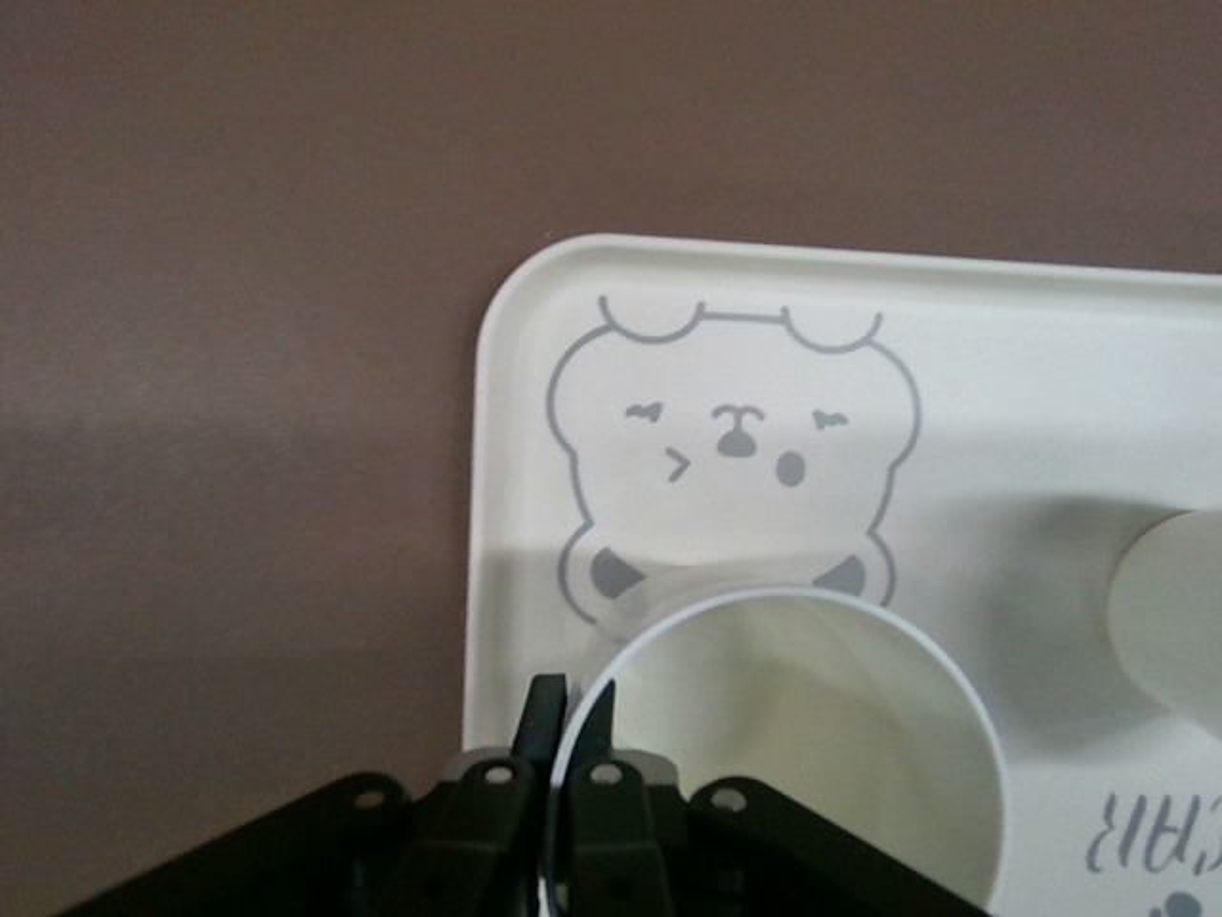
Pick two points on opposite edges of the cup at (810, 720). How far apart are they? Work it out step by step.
True size ≈ 9.5 cm
Edges: (587, 658), (1003, 775)
Size in the image = sqrt((1003 - 587)^2 + (775 - 658)^2) = 432 px
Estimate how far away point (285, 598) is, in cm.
19.9
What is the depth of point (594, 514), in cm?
20.0
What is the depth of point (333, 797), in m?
0.111
